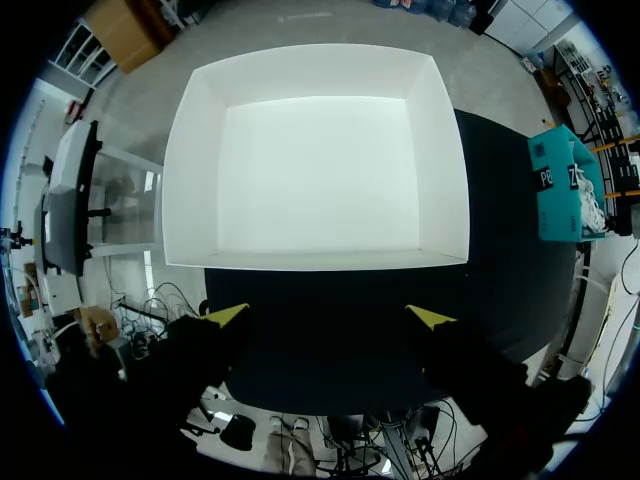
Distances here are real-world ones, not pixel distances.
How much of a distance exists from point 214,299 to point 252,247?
0.14 meters

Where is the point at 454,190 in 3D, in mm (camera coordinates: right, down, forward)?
(167, -58, 230)

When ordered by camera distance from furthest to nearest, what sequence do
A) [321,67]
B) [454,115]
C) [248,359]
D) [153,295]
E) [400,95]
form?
[153,295] → [248,359] → [400,95] → [321,67] → [454,115]

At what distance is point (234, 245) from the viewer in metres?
0.35

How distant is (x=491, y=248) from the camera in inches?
13.69

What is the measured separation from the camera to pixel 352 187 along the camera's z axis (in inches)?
13.64

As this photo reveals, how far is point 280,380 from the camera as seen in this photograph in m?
0.36

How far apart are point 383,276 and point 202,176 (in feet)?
1.16

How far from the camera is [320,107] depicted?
34.2 cm

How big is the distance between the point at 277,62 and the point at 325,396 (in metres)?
0.64

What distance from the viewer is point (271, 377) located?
36.2 cm

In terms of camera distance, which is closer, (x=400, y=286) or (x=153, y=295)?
(x=400, y=286)

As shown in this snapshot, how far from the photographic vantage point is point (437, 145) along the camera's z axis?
25.7 centimetres

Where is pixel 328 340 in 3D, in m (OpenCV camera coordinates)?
(0.007, 0.194, 0.357)

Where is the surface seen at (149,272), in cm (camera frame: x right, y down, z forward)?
(-129.4, 27.3, 114.1)

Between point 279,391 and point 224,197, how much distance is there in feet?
1.38

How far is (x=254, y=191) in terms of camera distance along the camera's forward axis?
34.8 centimetres

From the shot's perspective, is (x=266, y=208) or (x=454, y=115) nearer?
(x=454, y=115)

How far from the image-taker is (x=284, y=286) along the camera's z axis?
35.5 centimetres

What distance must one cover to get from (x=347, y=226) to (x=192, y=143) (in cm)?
29.2

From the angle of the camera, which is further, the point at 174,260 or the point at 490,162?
the point at 490,162

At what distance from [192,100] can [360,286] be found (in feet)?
1.40

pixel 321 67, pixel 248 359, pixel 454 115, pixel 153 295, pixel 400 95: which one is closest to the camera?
pixel 454 115
